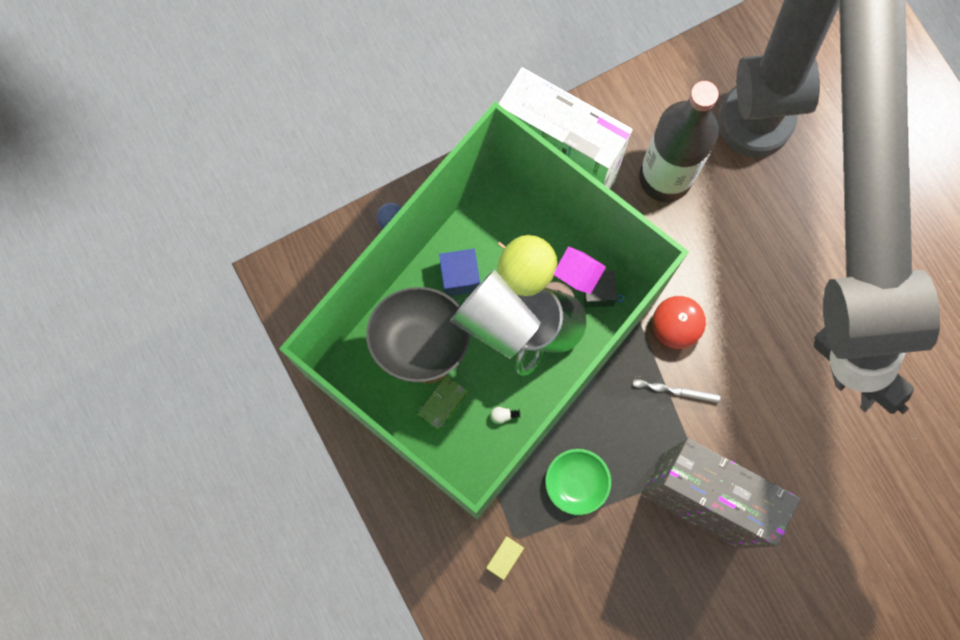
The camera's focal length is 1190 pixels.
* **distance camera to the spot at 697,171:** 5.1 feet
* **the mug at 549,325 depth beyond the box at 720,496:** 0.8 feet
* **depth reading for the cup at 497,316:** 4.6 feet
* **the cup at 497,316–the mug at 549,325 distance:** 0.7 feet
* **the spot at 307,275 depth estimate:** 5.4 feet
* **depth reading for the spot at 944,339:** 5.3 feet
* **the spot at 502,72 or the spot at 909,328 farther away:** the spot at 502,72
